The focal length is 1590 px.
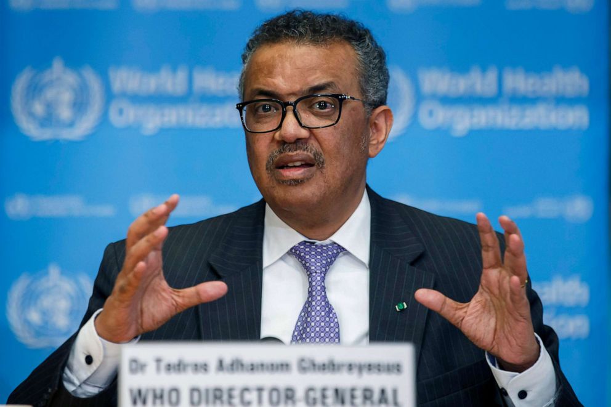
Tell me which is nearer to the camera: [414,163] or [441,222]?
[441,222]

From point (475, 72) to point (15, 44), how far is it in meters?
2.13

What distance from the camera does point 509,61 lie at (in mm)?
7246

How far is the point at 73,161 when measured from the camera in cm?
734

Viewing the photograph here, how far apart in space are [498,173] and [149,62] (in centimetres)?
169

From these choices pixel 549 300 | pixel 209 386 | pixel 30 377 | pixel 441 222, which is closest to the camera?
pixel 209 386

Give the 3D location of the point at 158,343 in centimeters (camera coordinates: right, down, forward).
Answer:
(-27, 26, 295)

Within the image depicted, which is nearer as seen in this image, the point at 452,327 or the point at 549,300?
the point at 452,327

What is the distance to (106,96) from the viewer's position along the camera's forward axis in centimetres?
731

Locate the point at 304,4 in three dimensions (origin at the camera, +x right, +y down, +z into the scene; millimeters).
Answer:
(-4, -894, 7141)

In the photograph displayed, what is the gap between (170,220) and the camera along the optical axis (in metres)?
7.20

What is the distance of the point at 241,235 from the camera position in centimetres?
520

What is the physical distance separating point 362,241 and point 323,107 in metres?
0.47

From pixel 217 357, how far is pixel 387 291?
6.13 ft

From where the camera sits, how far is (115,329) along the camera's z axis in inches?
150

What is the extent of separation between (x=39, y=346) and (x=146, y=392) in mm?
4514

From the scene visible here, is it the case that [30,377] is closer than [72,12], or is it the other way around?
[30,377]

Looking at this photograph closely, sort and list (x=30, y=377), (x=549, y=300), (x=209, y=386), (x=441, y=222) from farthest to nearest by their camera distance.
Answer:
1. (x=549, y=300)
2. (x=441, y=222)
3. (x=30, y=377)
4. (x=209, y=386)

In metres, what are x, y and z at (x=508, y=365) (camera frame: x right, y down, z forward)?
(0.51, 0.41, 3.98)

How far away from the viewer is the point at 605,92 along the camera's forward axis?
7187 mm

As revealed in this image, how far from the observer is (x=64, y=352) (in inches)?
166

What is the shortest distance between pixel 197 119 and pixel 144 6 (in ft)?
1.94

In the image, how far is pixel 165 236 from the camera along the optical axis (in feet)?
12.0
